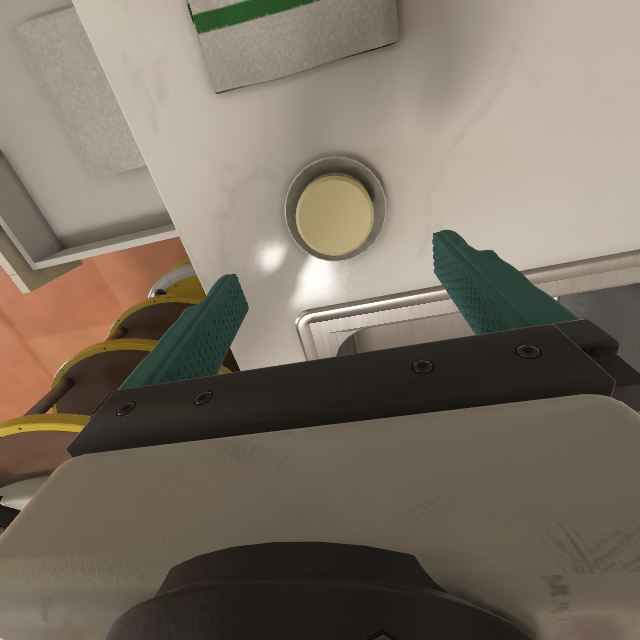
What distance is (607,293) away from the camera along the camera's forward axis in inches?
16.93

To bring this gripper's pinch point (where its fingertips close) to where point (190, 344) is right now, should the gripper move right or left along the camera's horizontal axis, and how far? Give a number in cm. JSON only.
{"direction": "left", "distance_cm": 5.9}

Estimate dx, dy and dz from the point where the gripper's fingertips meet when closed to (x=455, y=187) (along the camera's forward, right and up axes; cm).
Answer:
(11.3, 11.8, 9.6)

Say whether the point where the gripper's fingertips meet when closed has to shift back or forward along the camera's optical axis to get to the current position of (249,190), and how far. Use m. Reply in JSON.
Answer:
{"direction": "forward", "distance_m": 0.123}

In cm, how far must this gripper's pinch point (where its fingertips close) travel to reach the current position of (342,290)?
17.4

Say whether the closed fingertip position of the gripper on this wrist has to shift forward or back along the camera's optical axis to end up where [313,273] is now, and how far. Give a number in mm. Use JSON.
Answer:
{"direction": "forward", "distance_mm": 164}

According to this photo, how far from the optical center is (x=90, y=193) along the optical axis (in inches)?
23.48

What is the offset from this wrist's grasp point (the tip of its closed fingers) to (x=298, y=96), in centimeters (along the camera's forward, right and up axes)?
(8.3, -2.6, 15.9)

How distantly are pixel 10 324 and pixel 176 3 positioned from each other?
190.8 centimetres

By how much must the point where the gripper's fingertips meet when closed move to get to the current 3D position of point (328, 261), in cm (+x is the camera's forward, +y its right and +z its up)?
(15.6, 0.1, 3.5)

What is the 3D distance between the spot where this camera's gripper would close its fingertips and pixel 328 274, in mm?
165

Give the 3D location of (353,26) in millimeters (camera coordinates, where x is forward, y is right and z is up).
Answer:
(237, 25, 217)

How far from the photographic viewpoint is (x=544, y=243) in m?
0.32

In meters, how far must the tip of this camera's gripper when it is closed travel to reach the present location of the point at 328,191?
0.12

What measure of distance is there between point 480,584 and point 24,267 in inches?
31.05

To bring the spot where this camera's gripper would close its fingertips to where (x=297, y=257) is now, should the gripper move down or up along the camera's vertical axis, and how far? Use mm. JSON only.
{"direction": "up", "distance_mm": 39}

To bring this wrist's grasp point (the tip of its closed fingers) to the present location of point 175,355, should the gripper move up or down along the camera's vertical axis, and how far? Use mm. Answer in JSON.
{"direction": "down", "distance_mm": 40}

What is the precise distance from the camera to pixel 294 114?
0.27 meters

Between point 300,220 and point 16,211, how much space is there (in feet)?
2.00

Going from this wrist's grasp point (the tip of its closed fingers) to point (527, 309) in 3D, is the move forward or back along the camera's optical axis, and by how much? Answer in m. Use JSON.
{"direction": "back", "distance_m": 0.091}
